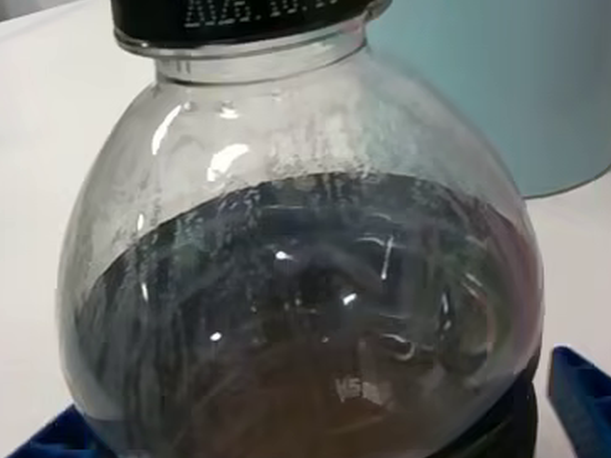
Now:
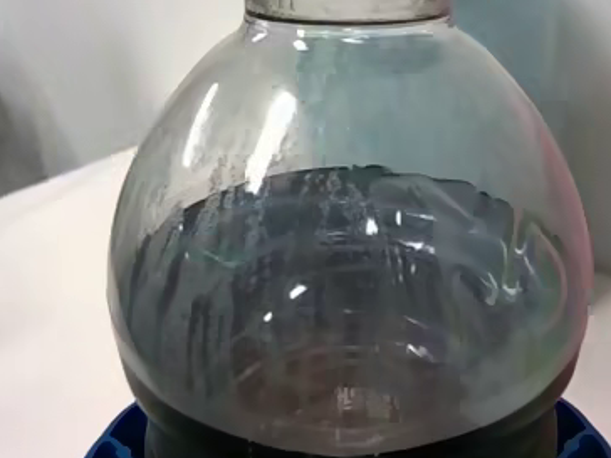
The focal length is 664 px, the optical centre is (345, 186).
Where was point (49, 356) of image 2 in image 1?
[5, 173]
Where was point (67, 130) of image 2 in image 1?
out of view
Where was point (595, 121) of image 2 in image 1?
out of view
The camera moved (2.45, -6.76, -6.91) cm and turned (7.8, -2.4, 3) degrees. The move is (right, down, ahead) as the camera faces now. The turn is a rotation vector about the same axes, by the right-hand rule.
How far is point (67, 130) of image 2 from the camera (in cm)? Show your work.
In image 1: out of view, so can't triangulate
Estimated depth ≈ 122.6 cm
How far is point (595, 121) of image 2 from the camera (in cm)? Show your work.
In image 1: out of view, so can't triangulate
Estimated depth ≈ 42.5 cm
